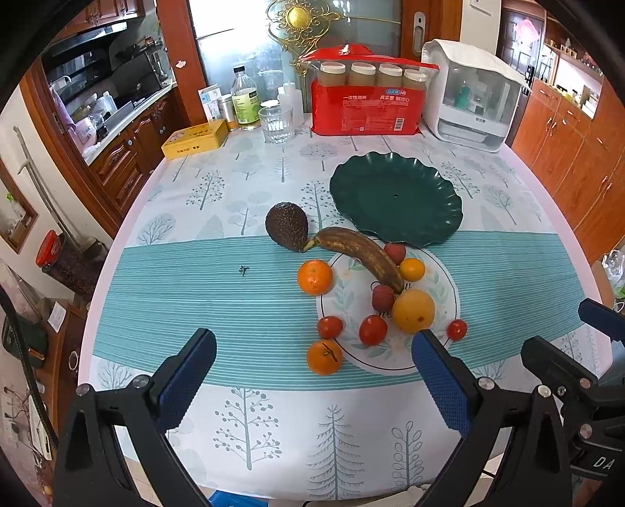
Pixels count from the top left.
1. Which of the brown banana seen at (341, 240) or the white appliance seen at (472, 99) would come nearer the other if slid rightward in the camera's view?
the brown banana
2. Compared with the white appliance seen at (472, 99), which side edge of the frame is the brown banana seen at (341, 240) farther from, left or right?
right
